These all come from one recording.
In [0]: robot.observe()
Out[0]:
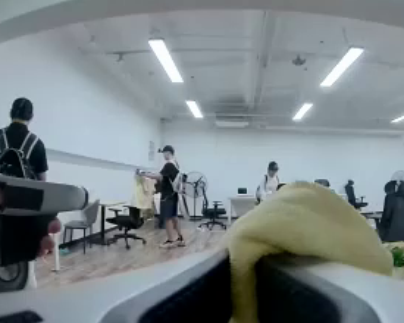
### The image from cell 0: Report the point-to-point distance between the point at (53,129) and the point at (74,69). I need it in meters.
1.01

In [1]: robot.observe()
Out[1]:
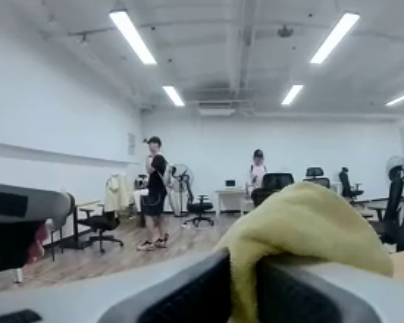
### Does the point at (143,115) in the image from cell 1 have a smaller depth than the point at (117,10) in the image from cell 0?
No

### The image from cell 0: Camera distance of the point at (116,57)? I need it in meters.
3.56

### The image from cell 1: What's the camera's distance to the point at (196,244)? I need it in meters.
3.67

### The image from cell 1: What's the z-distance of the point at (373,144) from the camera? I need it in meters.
4.94

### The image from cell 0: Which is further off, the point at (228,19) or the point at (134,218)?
point at (134,218)

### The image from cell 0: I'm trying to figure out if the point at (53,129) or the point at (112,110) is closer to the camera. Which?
point at (53,129)

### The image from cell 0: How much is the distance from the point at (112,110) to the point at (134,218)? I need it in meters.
2.15

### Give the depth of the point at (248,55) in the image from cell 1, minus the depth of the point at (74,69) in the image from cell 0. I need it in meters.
0.60

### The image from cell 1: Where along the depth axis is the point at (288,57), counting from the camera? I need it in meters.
4.21

